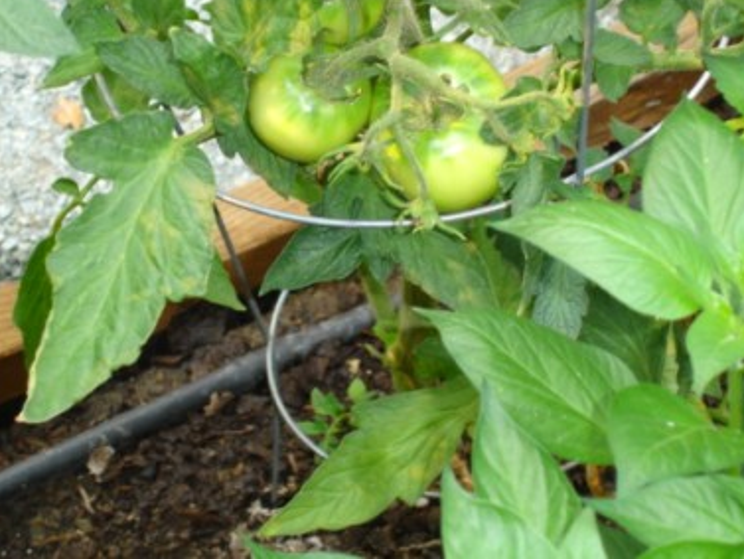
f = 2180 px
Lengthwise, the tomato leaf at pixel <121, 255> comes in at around 14.5 centimetres.
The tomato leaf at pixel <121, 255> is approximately 6.8 centimetres in width.
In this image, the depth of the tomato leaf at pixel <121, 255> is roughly 96.9 centimetres.
